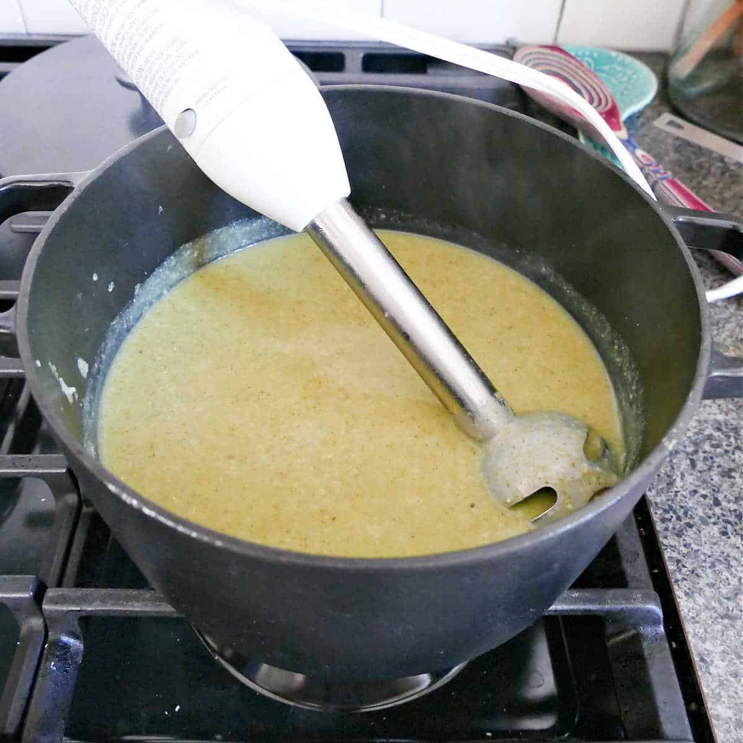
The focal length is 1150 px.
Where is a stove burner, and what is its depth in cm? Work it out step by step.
Position in the image: (322, 687)
Edges: (208, 651), (449, 680)
Size in pixels = sqrt((449 - 208)^2 + (680 - 651)^2) = 243 px
Real size ≈ 10.5 cm
Depth = focal length * real size / size in pixels = 1150 * 10.5 / 243 = 49.7 cm
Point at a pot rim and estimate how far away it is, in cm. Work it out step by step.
Position in the image: (364, 563)
Edges: (32, 391), (698, 402)
Size in pixels = sqrt((698 - 32)^2 + (402 - 391)^2) = 666 px
Real size ≈ 23.0 cm
Depth = focal length * real size / size in pixels = 1150 * 23.0 / 666 = 39.7 cm
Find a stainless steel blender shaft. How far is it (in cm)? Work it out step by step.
Position in the image: (409, 319)
Edges: (324, 210), (496, 428)
Size in pixels = sqrt((496 - 324)^2 + (428 - 210)^2) = 278 px
Real size ≈ 12.5 cm
Depth = focal length * real size / size in pixels = 1150 * 12.5 / 278 = 51.7 cm
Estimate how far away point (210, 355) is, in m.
0.614
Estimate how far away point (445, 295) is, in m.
0.654
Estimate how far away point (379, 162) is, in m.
0.640
